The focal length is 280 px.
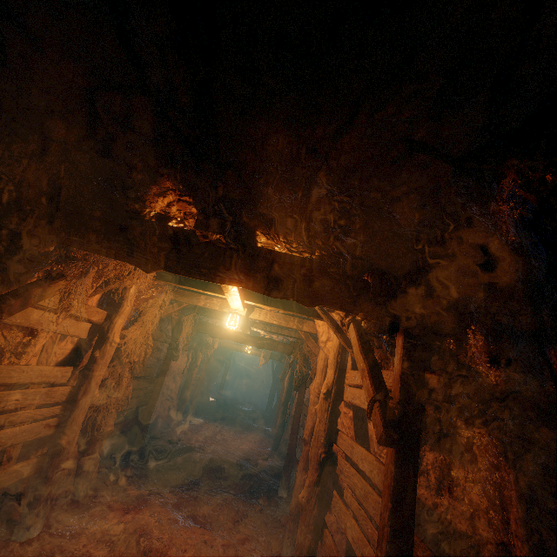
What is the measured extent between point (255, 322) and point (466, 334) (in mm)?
6472

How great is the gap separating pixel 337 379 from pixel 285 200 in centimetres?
356

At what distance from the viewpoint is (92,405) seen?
5340 millimetres

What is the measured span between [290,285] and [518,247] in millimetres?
1680

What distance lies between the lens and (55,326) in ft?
12.8

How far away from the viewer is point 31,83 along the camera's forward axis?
2000mm

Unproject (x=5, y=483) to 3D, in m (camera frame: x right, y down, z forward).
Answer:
(-3.63, 2.73, 3.71)

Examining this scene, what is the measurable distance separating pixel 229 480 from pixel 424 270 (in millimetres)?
7937

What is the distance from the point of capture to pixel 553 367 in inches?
67.0

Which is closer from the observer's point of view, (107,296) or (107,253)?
(107,253)

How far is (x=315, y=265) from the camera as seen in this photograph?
3184 millimetres

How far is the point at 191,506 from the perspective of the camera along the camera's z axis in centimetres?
582

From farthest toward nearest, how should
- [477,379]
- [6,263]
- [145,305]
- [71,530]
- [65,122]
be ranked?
1. [145,305]
2. [71,530]
3. [6,263]
4. [477,379]
5. [65,122]

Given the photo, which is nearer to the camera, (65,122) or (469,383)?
(65,122)

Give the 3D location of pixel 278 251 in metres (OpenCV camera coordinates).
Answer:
(-0.01, -0.32, 3.22)

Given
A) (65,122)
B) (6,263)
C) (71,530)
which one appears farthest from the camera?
(71,530)

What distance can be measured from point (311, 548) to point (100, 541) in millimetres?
3298

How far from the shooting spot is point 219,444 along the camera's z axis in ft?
35.5

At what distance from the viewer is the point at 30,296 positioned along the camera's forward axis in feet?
9.91

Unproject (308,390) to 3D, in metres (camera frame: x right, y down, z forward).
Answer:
(1.07, 3.99, 9.94)

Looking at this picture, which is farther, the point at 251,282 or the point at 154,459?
the point at 154,459

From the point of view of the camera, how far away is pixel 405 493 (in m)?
2.21

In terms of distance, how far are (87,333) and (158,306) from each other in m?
1.85
